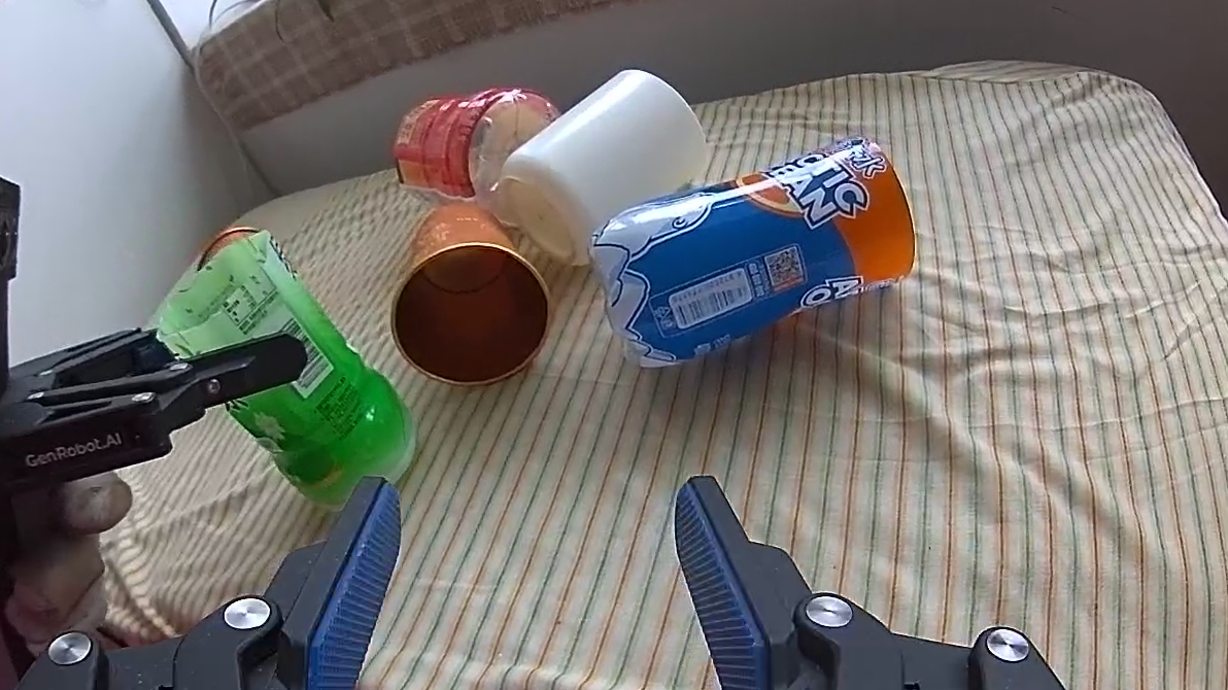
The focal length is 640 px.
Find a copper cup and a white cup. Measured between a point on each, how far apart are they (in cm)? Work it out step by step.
Copper cup: at (473, 308), depth ≈ 32.1 cm
White cup: at (633, 141), depth ≈ 30.3 cm
Difference in the image plane ≈ 11.5 cm
Depth difference = 32.1 - 30.3 = 1.8 cm
Distance = √(difference in the image plane² + depth difference²) = √(11.5² + 1.8²) = 11.6 cm
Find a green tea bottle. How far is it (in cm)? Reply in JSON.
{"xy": [341, 424], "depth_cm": 24.2}
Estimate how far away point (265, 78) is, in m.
0.642
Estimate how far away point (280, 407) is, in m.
0.229
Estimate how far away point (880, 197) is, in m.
0.208
